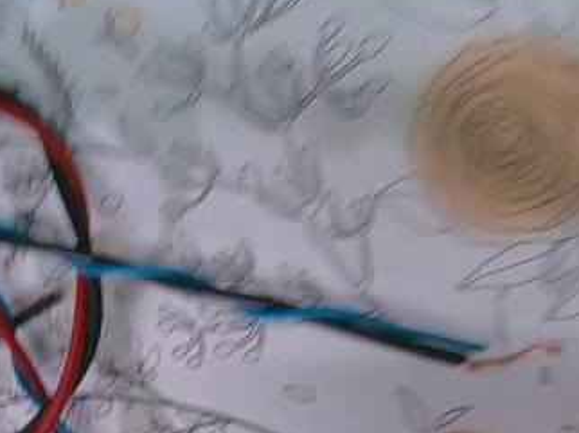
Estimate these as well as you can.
Measured in 3D, the distance from the surface at [2, 277] to the surface at [51, 423] is 4cm.
From the camera's viewpoint, the farther of the surface at [498, 372] and the surface at [24, 214] is the surface at [24, 214].
The surface at [2, 277] is at a depth of 17cm.
Along the camera's viewing axis, the surface at [18, 142] is 17cm out.
The surface at [51, 423] appears at a camera distance of 16cm.
Seen from the camera, the surface at [232, 70] lies at a depth of 16cm.
distance from the surface at [232, 70] to the surface at [196, 150] is roughly 2cm
From the viewpoint of this photo, the surface at [196, 150] is 16cm away.
